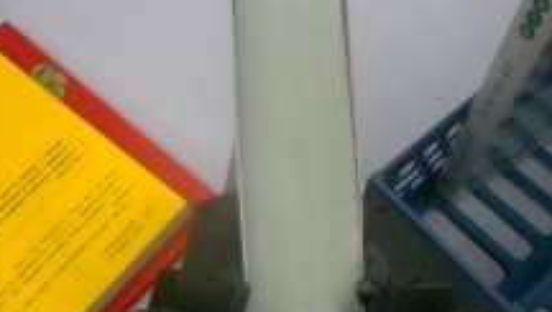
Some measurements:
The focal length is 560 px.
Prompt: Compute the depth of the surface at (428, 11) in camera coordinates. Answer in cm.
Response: About 43.2 cm.

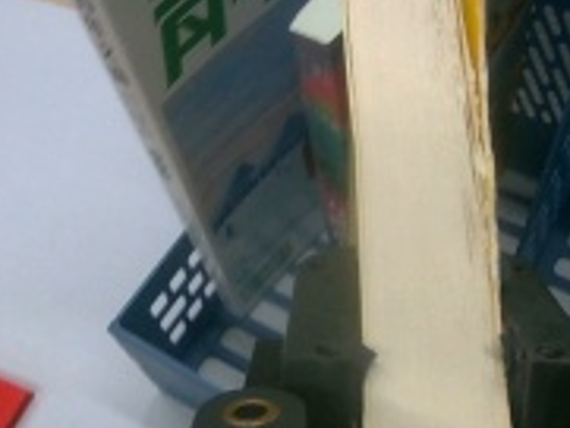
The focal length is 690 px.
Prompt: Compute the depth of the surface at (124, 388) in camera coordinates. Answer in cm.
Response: About 42.7 cm.

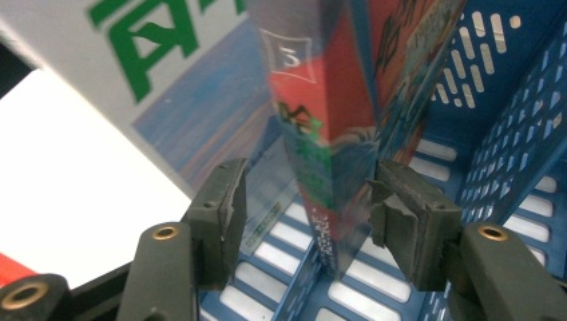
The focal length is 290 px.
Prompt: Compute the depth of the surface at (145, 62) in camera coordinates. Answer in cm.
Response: About 10.7 cm.

